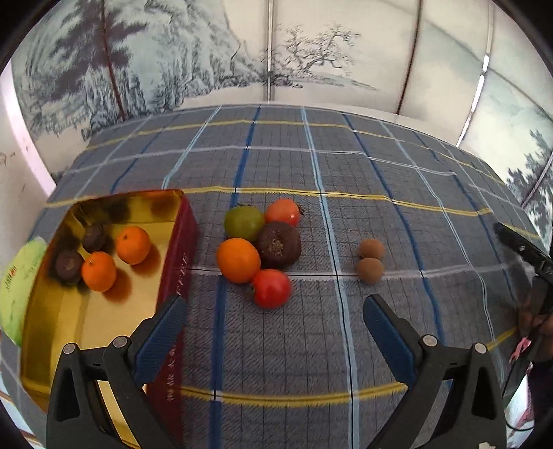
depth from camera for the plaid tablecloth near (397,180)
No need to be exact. 29 centimetres
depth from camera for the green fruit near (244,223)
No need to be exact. 19 centimetres
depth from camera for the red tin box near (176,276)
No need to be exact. 15 centimetres
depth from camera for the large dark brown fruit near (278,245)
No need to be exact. 18 centimetres
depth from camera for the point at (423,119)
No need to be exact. 62 centimetres
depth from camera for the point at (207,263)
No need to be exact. 19 centimetres
